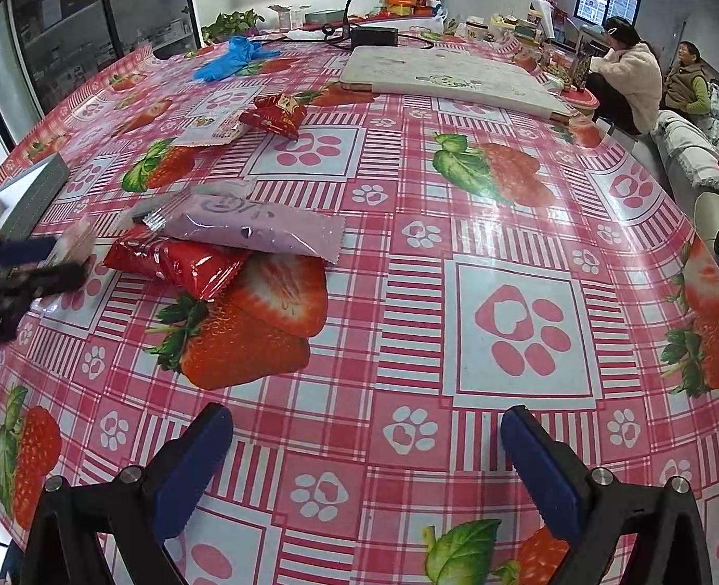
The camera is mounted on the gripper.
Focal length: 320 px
<question>How far from the spot at column 133, row 494 is the spot at column 126, row 384? (Unit: inches)</question>
<answer>3.3</answer>
<question>How far back is the spot at column 547, row 163 relative to the spot at column 375, row 513, as seen by the camera? (Unit: inches)</question>
<answer>4.4</answer>
<question>what depth is the spot at column 378, row 502 at
(Unit: inches)</question>
<answer>3.6</answer>
<question>Of the spot at column 126, row 384 and the spot at column 133, row 494, which is a longer way from the camera?</question>
<answer>spot at column 126, row 384</answer>
<question>What is the true 3D distance from the spot at column 375, row 513 to the spot at column 418, row 82? (Unit: inches)</question>
<answer>13.0</answer>
